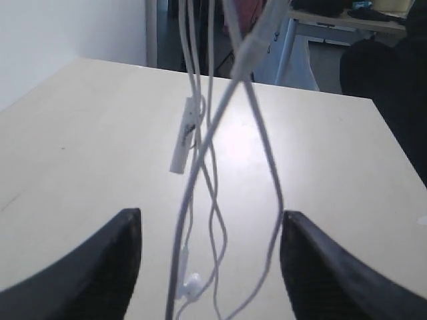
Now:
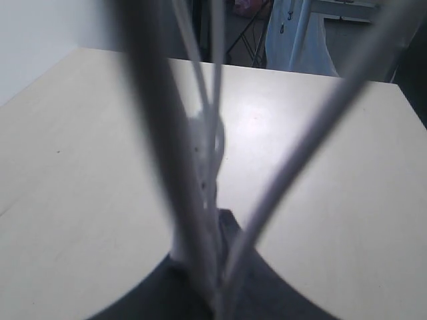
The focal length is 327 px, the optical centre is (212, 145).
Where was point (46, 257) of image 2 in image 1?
[55, 235]
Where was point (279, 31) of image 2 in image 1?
[266, 51]
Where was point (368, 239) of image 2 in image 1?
[341, 226]
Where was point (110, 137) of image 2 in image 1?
[110, 136]
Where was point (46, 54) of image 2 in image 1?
[50, 61]
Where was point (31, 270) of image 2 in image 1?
[41, 246]
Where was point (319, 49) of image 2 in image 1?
[304, 68]
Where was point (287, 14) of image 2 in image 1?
[273, 35]
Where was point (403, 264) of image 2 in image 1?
[370, 247]
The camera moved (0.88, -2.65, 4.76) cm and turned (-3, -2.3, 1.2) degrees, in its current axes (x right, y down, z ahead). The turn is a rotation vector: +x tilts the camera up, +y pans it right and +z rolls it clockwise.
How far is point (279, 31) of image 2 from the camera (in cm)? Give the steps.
Match in image 1: (266, 51)
Lens distortion: small
With the camera's turn undone = (266, 51) rotated by (3, 2.3, -1.2) degrees = (278, 30)
Shift in x = 278 - 279 = -1 px, too small to triangulate
Estimated depth ≈ 215.4 cm
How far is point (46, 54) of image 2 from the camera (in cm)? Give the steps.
Match in image 1: (50, 61)
Lens distortion: small
With the camera's turn undone = (50, 61) rotated by (3, 2.3, -1.2) degrees = (62, 48)
Shift in x = 62 - 46 = 16 px
Pixels from centre = 62 - 212 = -150 px
Depth = (focal length * move right - pixels from centre * move ahead) / shift = (327 * 0.88 - (-150) * 4.76) / 16 = (287.76 - (-714)) / 16 = 1001.76 / 16 = 62.6 cm
